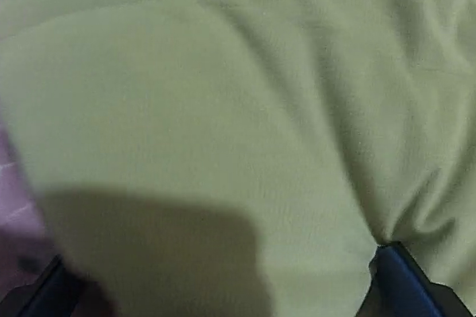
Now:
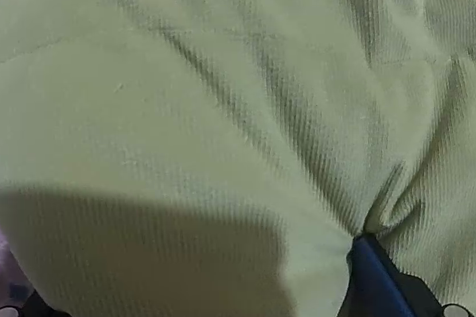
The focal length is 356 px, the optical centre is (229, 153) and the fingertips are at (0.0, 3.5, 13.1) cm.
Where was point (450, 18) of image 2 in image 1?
out of view
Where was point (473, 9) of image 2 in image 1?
out of view
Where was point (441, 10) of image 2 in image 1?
[471, 30]
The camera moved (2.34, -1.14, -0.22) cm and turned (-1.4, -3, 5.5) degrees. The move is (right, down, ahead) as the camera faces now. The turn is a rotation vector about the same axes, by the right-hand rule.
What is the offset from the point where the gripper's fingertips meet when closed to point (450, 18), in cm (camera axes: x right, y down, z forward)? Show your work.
Same point in image 1: out of view, so can't triangulate
Estimated depth ≈ 13.9 cm
Right of the camera ≈ 10.7 cm
Down from the camera ≈ -6.5 cm
From the fingertips = (right, down, depth) − fingertips = (10.7, -6.5, 13.9) − (0.0, 3.5, 13.1) = (10.7, -10.0, 0.8) cm
Would closing now pinch that exact spot? no
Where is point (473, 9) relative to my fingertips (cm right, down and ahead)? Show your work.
Same point in image 1: out of view, so can't triangulate
Estimated depth ≈ 13.9 cm
Right of the camera ≈ 12.5 cm
Down from the camera ≈ -7.3 cm
From the fingertips = (right, down, depth) − fingertips = (12.5, -7.3, 13.9) − (0.0, 3.5, 13.1) = (12.5, -10.8, 0.8) cm
Would closing now pinch that exact spot? no
